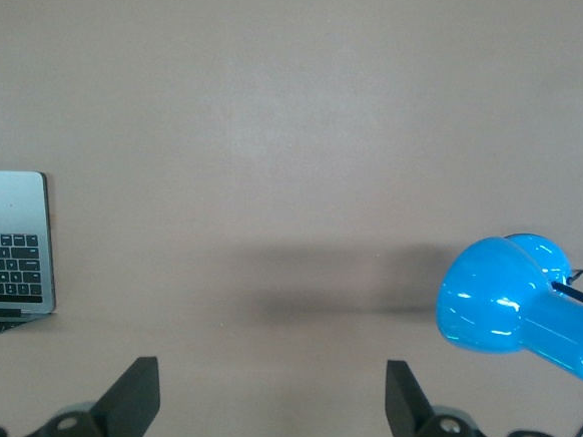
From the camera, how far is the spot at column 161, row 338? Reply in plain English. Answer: About 59.2cm.
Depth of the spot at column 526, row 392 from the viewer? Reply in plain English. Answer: That's 58.2cm.
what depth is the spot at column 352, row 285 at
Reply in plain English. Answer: Depth: 57.3cm.
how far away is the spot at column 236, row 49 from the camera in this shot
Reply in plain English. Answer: Depth: 54.0cm.
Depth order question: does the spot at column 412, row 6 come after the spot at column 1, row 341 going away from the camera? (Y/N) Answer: N
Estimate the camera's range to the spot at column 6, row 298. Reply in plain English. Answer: Approximately 58.4cm.
